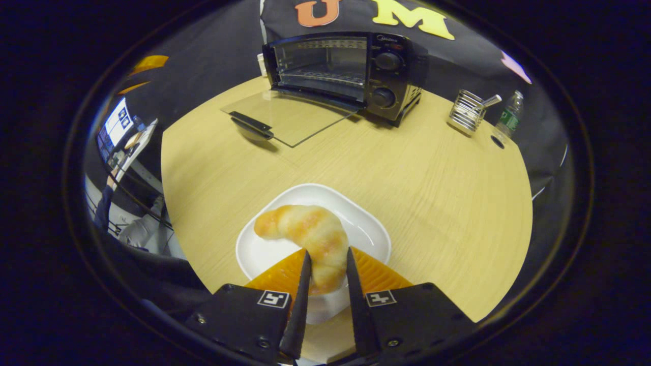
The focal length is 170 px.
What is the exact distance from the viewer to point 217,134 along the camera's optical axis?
11.82 inches

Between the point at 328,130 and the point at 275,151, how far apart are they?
10.2cm

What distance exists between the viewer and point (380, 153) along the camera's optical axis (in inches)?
9.36

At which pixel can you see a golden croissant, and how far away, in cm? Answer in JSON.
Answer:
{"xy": [310, 234], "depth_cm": 13.5}

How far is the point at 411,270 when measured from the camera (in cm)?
14.1

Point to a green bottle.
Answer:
(508, 118)

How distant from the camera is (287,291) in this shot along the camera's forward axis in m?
0.079

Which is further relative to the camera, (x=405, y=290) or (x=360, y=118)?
(x=360, y=118)

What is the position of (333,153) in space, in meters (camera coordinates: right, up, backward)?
(0.011, 0.057, -0.242)

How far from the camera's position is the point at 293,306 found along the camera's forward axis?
2.52 inches

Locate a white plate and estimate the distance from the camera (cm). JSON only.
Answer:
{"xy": [366, 229], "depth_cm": 17.4}

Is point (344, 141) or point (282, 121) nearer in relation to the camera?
point (344, 141)

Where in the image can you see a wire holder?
[467, 118]

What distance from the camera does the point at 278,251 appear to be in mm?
161

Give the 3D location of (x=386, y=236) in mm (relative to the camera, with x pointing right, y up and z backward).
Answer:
(66, -61, -162)

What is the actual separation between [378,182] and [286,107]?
0.291 meters

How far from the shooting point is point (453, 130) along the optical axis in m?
0.274

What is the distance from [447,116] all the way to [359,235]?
16.93 inches

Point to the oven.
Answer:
(346, 66)

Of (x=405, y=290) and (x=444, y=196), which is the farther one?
(x=444, y=196)

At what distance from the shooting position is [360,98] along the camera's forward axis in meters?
0.272

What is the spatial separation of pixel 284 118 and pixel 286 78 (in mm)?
162
